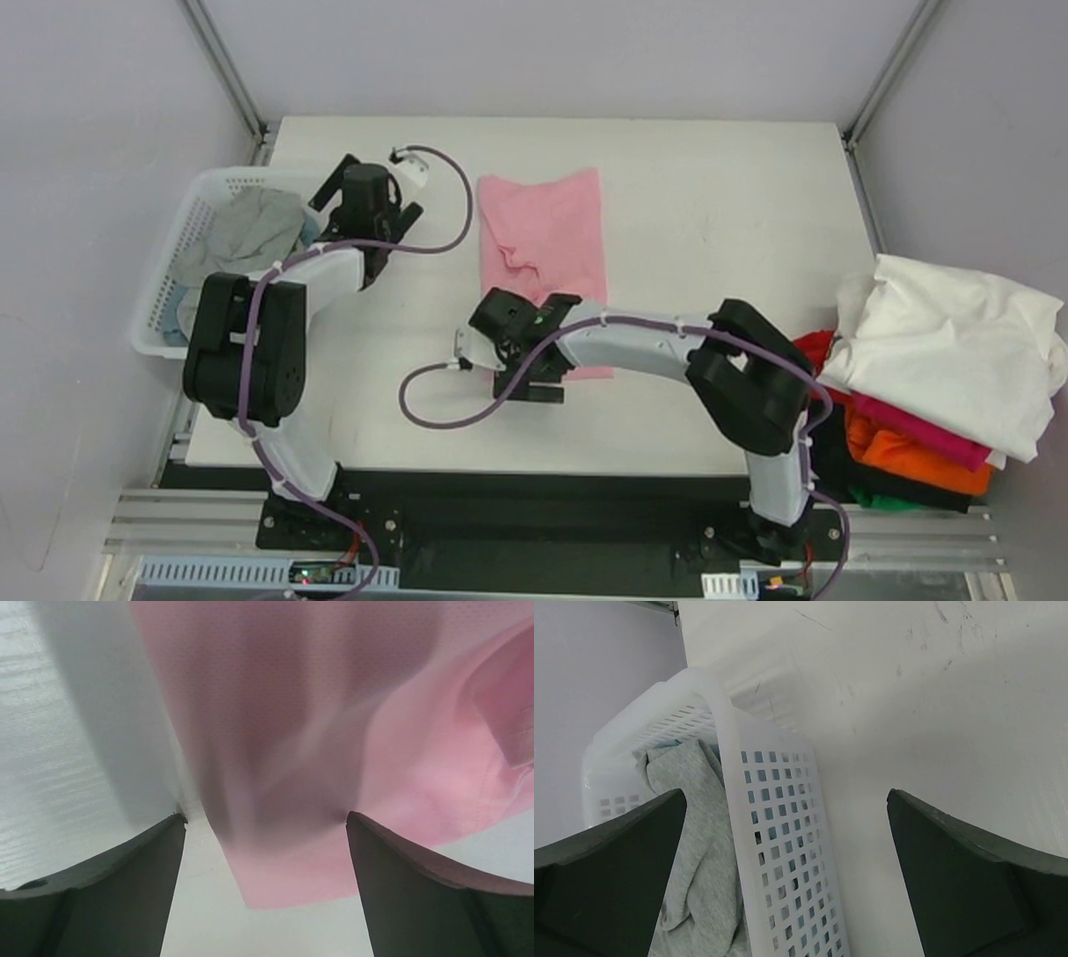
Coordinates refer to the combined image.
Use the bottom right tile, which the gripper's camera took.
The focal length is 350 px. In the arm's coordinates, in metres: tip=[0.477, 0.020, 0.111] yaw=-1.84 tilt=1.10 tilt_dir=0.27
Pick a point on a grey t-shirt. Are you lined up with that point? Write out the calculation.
Grey t-shirt: pixel (694, 822)
Where the gripper would land if lowered straight down: (893, 782)
Error right in the picture ~ -0.104 m
Error up in the picture ~ -0.029 m
Picture right, in the arm's axes = (cos(yaw), sin(yaw)) = (cos(-1.84), sin(-1.84)) = (-0.266, -0.964)
Picture up, in the arm's axes = (-sin(yaw), cos(yaw)) = (0.964, -0.266)
Move = error right * picture right + error up * picture up = -0.104 * (-0.266, -0.964) + (-0.029) * (0.964, -0.266) = (0.000, 0.108) m
New position = tip + move = (0.477, 0.020) + (0.000, 0.108) = (0.477, 0.128) m
Distance to move = sqrt(0.000**2 + 0.108**2) = 0.108 m
Lined up (within 0.02 m)? 0.108 >= 0.02, so no
